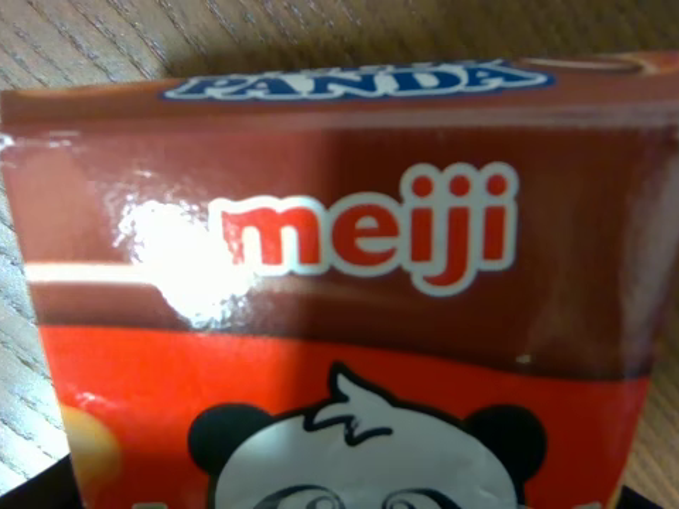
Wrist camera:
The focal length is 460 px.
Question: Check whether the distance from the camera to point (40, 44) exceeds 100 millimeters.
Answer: no

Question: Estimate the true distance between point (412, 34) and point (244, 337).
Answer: about 56 millimeters

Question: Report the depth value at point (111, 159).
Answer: about 45 millimeters

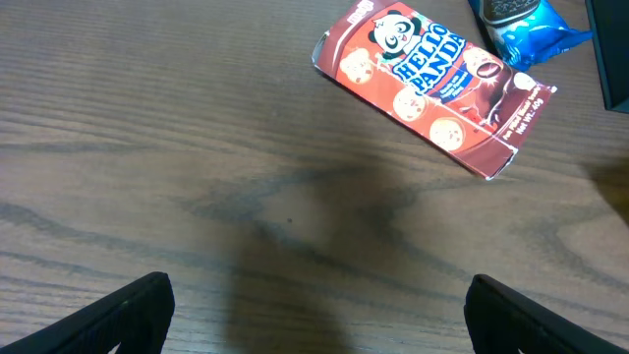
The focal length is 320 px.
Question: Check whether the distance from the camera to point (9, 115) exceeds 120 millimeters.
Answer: yes

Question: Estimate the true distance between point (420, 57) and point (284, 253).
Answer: about 150 millimeters

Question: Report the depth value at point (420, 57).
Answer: about 203 millimeters

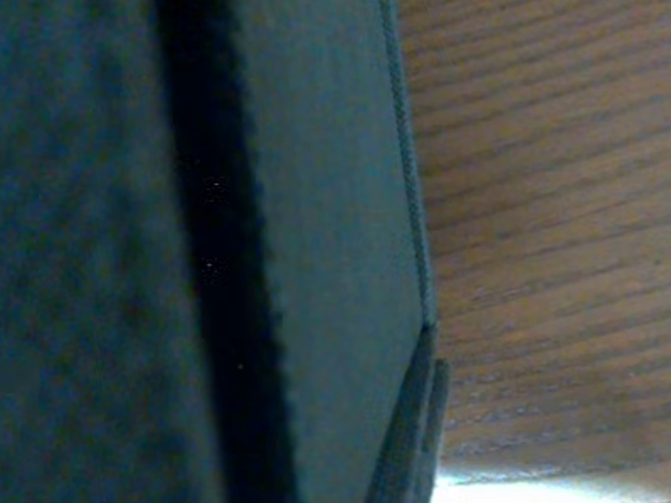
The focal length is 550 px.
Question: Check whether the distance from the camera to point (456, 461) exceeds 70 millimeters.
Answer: yes

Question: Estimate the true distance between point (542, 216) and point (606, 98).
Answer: about 24 millimeters

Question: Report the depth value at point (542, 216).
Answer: about 97 millimeters

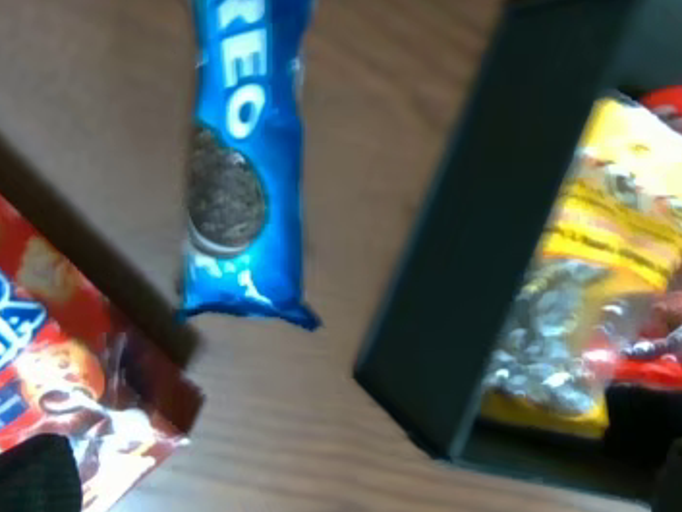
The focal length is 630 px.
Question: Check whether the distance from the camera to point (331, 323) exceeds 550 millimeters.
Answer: no

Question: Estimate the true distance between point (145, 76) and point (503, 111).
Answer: about 137 millimeters

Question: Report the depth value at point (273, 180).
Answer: about 207 millimeters

